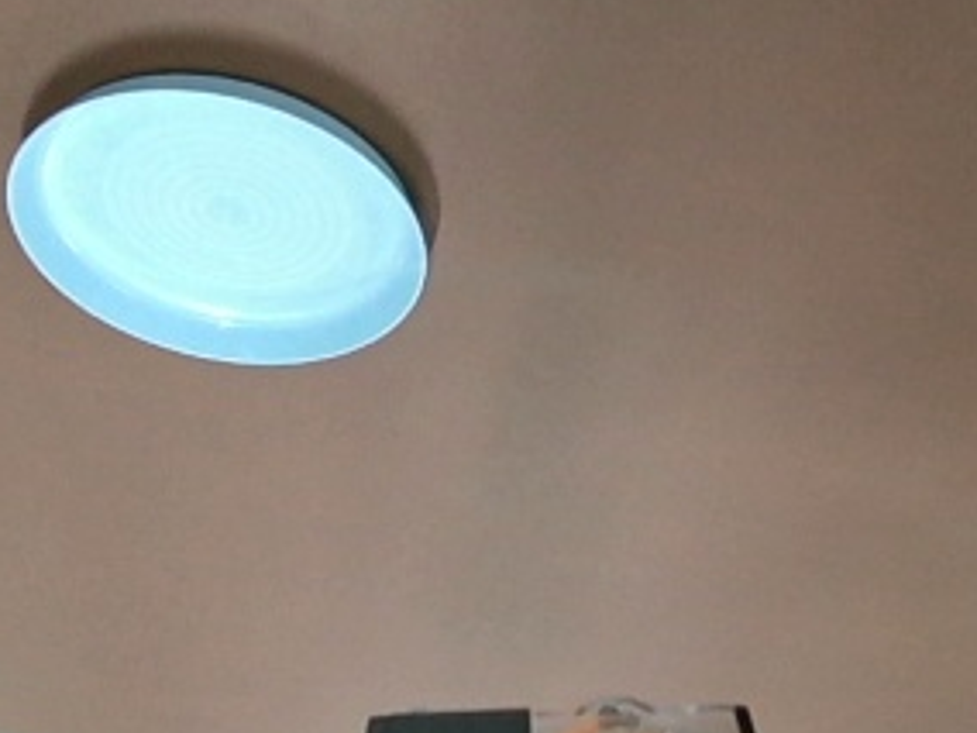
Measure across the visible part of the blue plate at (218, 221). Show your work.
Actual size ~ 18.8 cm
Edge pixels: (6, 184), (427, 254)
Size in pixels = sqrt((427 - 6)**2 + (254 - 184)**2) = 427 px
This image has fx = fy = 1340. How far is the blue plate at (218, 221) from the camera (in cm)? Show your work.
Distance from the camera = focal length * actual size / size in pixels = 1340 * 18.8 / 427 = 59.0 cm
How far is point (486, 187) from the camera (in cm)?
59.8
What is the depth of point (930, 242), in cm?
61.5
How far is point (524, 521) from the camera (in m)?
0.849
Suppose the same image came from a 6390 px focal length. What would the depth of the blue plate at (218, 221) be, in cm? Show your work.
Distance from the camera = focal length * actual size / size in pixels = 6390 * 18.8 / 427 = 281.3 cm
